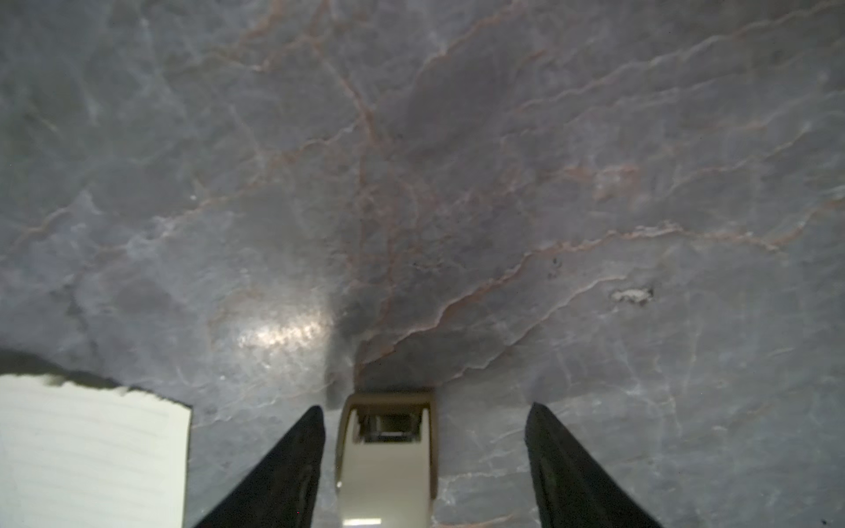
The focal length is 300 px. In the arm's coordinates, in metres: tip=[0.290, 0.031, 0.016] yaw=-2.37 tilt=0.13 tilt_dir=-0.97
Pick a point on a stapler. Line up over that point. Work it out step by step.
Stapler: at (386, 457)
Going straight down, the gripper lands at: (426, 425)
Offset right in the image ~ -0.011 m
Offset up in the image ~ 0.009 m, after correcting for the viewing angle (in raw pixels, the point is below the landing spot)
Image right, in the arm's axes = (cos(yaw), sin(yaw)) = (cos(-2.37), sin(-2.37)) = (-0.717, -0.697)
Image up, in the arm's axes = (-sin(yaw), cos(yaw)) = (0.697, -0.717)
Move = offset right * image right + offset up * image up = -0.011 * (-0.717, -0.697) + 0.009 * (0.697, -0.717) = (0.014, 0.001) m
Goal = tip + move = (0.290, 0.031) + (0.014, 0.001) = (0.304, 0.032) m
Length of the move = sqrt(0.014**2 + 0.001**2) = 0.014 m
Lined up before the move (within 0.02 m)? 0.014 < 0.02, so yes
